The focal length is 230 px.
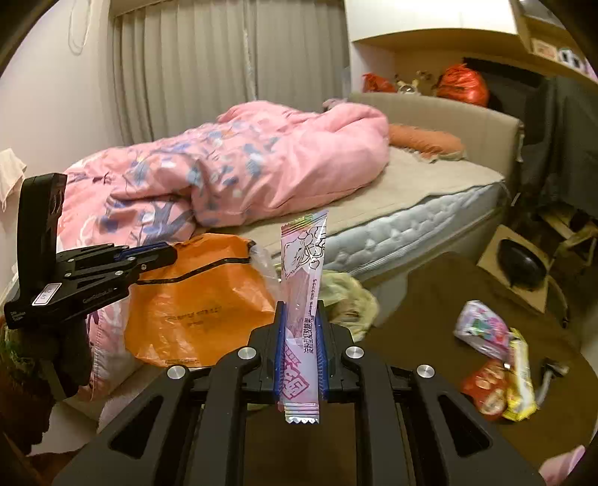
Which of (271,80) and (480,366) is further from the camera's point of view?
(271,80)

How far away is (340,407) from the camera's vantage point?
18.8 cm

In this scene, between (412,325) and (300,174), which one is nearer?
(412,325)

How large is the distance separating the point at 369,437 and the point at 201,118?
2492 millimetres

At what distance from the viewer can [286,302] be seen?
11.2 cm

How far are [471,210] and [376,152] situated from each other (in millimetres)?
428

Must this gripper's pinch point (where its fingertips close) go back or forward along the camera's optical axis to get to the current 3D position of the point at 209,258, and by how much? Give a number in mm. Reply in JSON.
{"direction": "forward", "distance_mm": 57}

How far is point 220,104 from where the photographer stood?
1874 mm

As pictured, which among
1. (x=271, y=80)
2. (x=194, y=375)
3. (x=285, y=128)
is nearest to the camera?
(x=194, y=375)

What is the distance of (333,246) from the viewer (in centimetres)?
43.7

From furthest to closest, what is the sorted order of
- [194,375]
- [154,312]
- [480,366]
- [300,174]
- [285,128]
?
[285,128], [300,174], [480,366], [154,312], [194,375]

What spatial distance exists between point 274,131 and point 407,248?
54.8 centimetres

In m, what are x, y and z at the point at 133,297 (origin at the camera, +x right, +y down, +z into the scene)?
(-0.148, 0.042, 0.166)

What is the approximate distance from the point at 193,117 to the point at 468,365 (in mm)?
2527

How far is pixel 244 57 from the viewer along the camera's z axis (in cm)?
166.6

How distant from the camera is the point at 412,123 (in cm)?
121.1

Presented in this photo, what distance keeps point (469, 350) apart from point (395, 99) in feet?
5.478

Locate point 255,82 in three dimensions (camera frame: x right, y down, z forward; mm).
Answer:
(-440, -1723, 1864)

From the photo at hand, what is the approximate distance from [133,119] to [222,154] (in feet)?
7.209

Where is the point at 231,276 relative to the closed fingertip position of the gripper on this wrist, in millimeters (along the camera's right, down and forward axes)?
(-54, -16, 47)

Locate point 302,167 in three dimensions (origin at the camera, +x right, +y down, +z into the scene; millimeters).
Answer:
(7, -176, 464)

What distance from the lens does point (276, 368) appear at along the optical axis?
7.2 cm

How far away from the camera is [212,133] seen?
41.6 centimetres

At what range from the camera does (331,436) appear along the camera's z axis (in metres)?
0.165

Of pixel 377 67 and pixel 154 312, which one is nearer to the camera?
pixel 154 312

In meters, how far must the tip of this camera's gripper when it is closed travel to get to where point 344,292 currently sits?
0.209

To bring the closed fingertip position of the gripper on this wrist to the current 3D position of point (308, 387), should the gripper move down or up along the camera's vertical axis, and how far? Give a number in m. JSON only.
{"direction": "down", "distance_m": 0.021}
